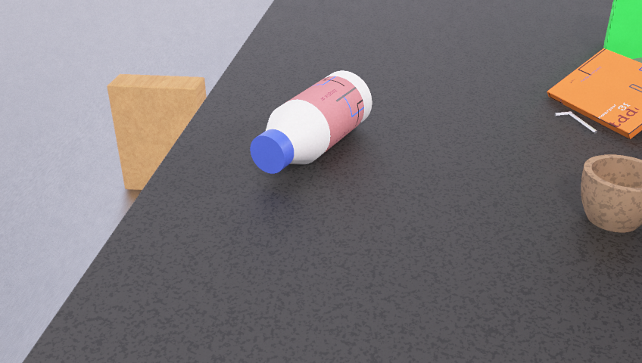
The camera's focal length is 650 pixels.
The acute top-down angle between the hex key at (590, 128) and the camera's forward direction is 13 degrees.
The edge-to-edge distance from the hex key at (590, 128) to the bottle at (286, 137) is 6.8 inches.
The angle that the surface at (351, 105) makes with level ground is 65 degrees.
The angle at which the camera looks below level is 30 degrees.
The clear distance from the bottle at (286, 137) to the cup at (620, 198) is 7.1 inches.
